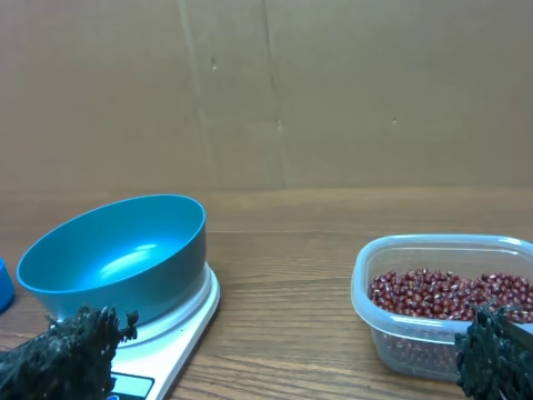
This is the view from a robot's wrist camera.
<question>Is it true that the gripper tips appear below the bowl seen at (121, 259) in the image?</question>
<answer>yes</answer>
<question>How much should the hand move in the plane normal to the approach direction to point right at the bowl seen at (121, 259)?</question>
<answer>left by 199 millimeters, down by 162 millimeters</answer>
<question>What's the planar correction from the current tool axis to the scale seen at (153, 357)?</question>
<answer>left by 121 millimeters, down by 178 millimeters</answer>
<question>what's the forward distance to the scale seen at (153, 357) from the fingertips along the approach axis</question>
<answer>148 millimeters</answer>
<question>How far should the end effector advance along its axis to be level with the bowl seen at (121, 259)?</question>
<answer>269 millimeters</answer>
